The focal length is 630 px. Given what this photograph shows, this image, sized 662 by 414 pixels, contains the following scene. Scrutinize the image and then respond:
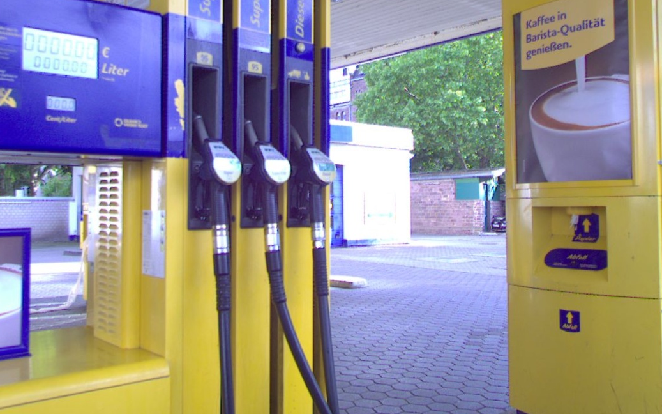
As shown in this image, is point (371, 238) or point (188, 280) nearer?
point (188, 280)

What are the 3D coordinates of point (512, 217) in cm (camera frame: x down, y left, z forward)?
(6, -107, 387)

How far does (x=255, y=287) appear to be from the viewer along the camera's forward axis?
10.1m

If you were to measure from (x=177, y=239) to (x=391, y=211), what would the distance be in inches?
335

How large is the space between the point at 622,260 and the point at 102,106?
19722 mm

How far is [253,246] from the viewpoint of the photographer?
1056 cm

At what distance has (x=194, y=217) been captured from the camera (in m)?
20.9

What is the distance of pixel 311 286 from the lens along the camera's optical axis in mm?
11019

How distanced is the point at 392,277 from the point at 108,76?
38.9 feet

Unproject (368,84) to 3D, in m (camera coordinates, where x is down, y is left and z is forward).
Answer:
(-8.37, -2.59, 44.70)

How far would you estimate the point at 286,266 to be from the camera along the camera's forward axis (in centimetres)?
1064

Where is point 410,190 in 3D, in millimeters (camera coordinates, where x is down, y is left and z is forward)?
(-683, -3175, 25979)

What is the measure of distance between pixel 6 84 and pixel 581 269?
668 inches

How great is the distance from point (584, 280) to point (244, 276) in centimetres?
747

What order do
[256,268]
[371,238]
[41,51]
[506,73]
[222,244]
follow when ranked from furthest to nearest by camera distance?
[371,238] > [222,244] > [256,268] > [506,73] > [41,51]

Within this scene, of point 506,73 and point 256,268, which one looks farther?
point 256,268

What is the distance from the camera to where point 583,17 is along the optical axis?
352 cm

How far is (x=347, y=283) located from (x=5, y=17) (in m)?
10.4

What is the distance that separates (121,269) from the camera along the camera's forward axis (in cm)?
851

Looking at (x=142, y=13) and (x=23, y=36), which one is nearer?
(x=23, y=36)

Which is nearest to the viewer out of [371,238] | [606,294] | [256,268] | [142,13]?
[142,13]

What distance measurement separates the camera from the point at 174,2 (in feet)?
5.34

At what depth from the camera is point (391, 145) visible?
2511 centimetres
